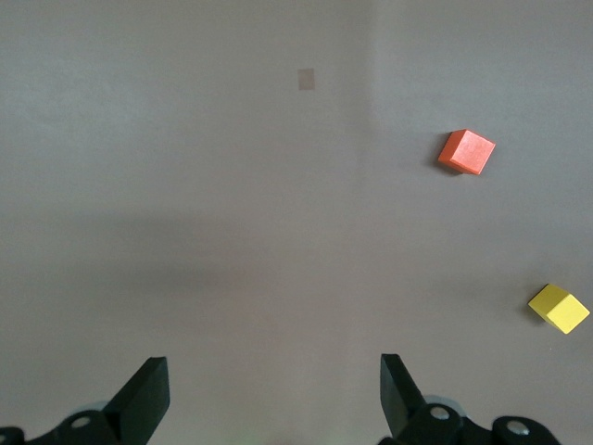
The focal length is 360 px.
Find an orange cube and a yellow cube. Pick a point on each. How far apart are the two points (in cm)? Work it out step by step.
Orange cube: pixel (466, 152), depth ≈ 50.3 cm
Yellow cube: pixel (557, 306), depth ≈ 54.6 cm
Difference in the image plane ≈ 27.8 cm
Depth difference = 54.6 − 50.3 = 4.3 cm
Total distance = √(difference in the image plane² + depth difference²) = √(27.8² + 4.3²) = 28.1 cm
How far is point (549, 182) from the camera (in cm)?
55.6
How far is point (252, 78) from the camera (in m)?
0.525
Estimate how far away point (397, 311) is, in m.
0.596
